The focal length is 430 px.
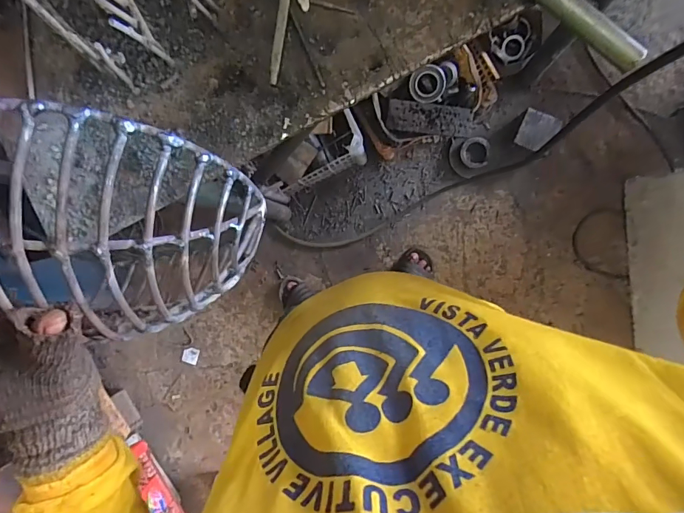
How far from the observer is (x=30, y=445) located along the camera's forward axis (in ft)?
0.957

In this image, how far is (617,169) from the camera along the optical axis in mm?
1171

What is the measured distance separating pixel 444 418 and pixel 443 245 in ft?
3.552

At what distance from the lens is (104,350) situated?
4.595ft

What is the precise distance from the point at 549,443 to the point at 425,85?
992mm

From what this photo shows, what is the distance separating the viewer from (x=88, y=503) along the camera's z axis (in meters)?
0.299

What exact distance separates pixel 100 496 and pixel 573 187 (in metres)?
1.257

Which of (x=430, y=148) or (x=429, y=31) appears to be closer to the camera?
(x=429, y=31)

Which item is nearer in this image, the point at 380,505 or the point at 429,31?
the point at 380,505

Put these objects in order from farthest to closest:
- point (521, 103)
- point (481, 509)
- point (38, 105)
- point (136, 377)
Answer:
1. point (136, 377)
2. point (521, 103)
3. point (38, 105)
4. point (481, 509)

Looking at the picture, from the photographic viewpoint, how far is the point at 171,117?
43.7cm

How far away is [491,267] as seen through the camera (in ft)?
4.183

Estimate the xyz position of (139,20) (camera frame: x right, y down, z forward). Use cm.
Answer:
(-18.1, -21.2, 38.8)

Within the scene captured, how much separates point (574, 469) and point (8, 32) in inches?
23.84

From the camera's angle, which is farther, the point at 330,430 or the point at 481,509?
the point at 330,430

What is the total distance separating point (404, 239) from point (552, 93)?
0.581 meters

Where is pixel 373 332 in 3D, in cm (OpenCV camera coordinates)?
(2.2, 5.4, 30.7)

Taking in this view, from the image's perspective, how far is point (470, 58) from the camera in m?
1.048

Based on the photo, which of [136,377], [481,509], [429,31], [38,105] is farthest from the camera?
[136,377]

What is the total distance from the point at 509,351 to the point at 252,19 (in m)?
0.385

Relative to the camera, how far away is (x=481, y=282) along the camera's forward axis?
1.282 meters

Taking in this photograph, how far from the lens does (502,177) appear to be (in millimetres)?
1233

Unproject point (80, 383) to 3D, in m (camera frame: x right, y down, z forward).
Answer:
(-0.179, 0.086, 0.295)
